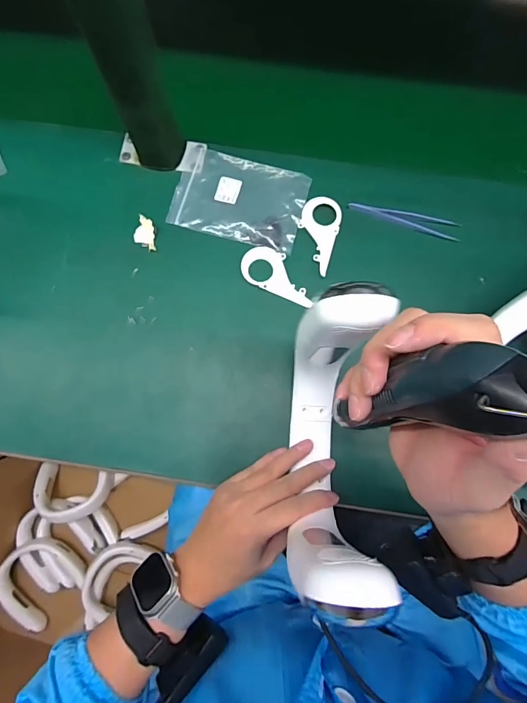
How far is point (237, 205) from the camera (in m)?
0.46
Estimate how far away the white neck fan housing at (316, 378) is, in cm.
31.3
